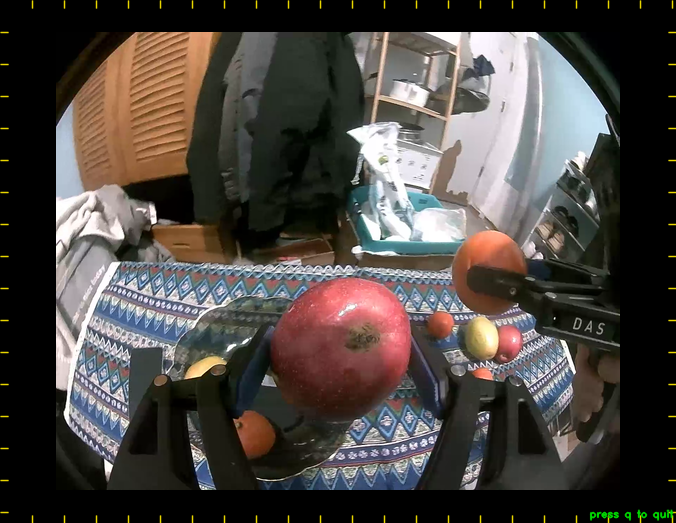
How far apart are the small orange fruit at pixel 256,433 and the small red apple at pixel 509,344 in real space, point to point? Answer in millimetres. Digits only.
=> 403
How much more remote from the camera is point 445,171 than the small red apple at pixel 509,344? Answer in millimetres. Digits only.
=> 1223
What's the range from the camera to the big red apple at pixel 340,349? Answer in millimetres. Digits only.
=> 78
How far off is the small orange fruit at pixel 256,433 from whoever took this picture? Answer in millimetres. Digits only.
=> 167
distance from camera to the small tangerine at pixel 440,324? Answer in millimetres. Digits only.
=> 306
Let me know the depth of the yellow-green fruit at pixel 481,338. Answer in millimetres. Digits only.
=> 284
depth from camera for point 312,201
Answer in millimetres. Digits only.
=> 606
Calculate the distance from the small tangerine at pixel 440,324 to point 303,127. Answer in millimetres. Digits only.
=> 476
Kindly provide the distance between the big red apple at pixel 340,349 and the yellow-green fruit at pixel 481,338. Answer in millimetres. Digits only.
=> 324
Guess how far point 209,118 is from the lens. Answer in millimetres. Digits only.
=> 359
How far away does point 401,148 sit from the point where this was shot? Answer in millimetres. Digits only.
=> 634
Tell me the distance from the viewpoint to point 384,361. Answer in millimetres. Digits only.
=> 80
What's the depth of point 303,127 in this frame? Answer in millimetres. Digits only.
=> 399
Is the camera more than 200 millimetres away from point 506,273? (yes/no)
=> No.
